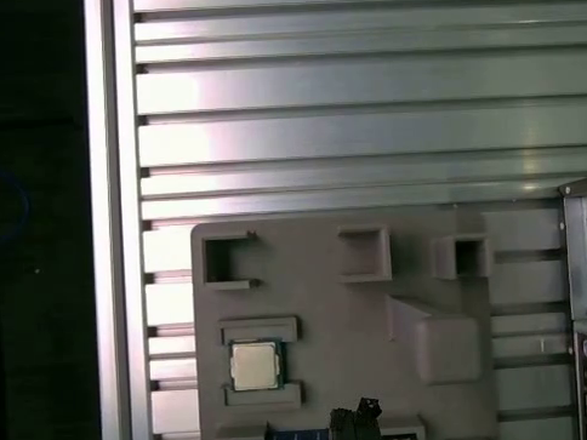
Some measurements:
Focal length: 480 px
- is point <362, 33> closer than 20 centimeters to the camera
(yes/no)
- no
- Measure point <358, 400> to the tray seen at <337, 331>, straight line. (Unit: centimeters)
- About 5.3 centimeters.
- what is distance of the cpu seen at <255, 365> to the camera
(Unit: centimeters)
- The camera is 33.8 centimeters from the cpu seen at <255, 365>.
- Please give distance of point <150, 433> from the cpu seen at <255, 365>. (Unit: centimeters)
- Somewhere around 10.1 centimeters.
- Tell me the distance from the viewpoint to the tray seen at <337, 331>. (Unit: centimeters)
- It's roughly 35.1 centimeters from the lens.
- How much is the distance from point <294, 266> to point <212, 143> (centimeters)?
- Straight line: 11.2 centimeters.
